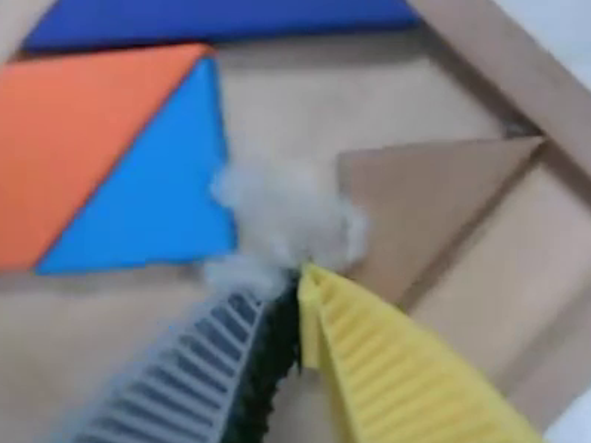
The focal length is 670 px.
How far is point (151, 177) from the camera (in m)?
0.11
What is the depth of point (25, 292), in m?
0.13
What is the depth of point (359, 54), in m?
0.12
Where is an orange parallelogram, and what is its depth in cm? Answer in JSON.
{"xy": [22, 168], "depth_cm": 11.4}
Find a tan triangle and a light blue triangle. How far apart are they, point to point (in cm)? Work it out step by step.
Tan triangle: at (430, 197), depth ≈ 12.0 cm
Light blue triangle: at (157, 188), depth ≈ 11.3 cm
Difference across the image ≈ 4.7 cm
Depth difference = 12.0 − 11.3 = 0.7 cm
Total distance = √(difference across the image² + depth difference²) = √(4.7² + 0.7²) = 4.8 cm
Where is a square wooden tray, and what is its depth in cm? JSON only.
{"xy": [573, 119], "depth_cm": 11.1}
